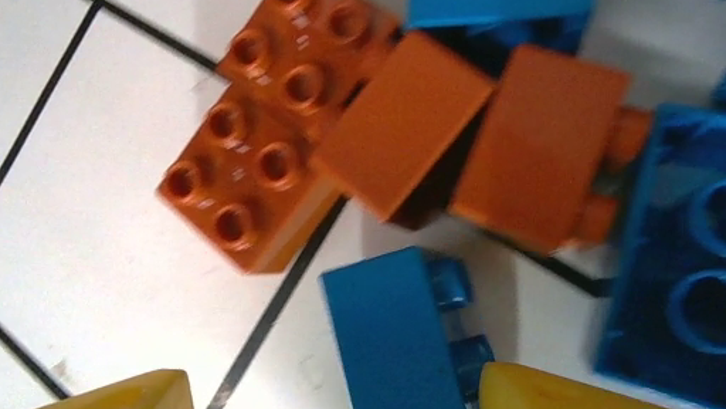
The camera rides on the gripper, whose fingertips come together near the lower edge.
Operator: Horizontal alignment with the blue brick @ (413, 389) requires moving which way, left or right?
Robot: Confirmed: right.
